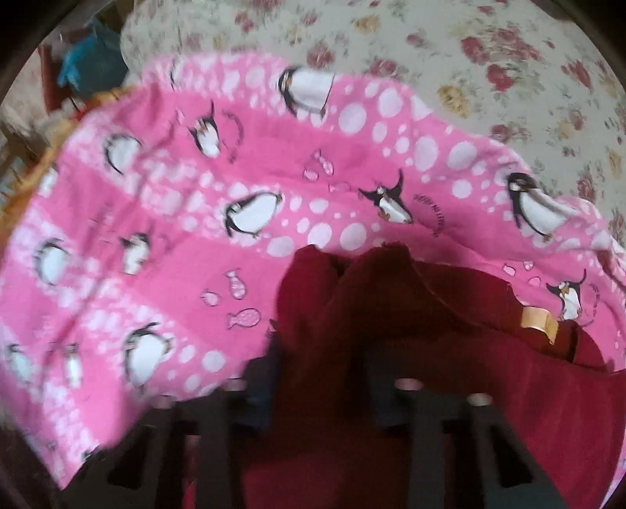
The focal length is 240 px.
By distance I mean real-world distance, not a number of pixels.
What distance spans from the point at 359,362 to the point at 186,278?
0.132 m

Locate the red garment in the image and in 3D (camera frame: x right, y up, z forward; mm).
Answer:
[391, 333], at (36, -26, 107)

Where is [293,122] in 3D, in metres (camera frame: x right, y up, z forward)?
(-0.016, 0.116, 0.155)

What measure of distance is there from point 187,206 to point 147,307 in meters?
0.098

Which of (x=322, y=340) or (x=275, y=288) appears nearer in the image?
(x=322, y=340)

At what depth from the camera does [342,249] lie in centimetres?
16.7

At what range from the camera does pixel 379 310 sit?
0.105 m

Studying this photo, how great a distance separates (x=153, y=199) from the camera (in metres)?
0.185

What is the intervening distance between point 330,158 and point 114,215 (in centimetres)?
21.7

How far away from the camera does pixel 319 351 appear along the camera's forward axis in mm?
94

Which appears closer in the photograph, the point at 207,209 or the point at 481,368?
the point at 481,368

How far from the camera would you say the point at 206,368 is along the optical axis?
12.5 centimetres

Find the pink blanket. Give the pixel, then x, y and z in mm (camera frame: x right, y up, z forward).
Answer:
[195, 215], at (-106, 54, 191)

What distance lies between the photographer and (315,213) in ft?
0.576

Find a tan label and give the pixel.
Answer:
(538,319)

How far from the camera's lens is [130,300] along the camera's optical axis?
0.514 feet

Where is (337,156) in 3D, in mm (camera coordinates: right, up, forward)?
(16, 89, 161)

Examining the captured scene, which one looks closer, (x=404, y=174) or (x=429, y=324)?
(x=429, y=324)

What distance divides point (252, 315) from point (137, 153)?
0.699 ft

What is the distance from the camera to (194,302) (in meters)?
0.145
